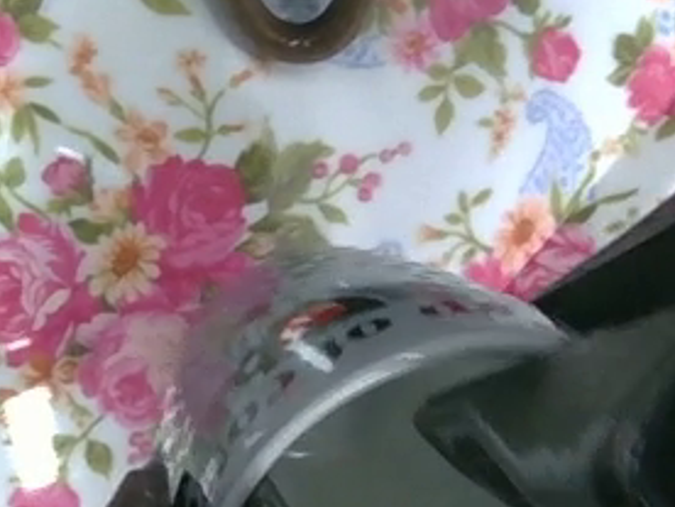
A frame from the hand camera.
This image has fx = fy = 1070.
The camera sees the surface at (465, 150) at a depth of 25.1 cm.
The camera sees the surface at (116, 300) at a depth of 22.2 cm.
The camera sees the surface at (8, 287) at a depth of 21.1 cm.
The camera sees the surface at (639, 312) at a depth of 13.1 cm.
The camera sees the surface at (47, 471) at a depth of 22.3 cm.
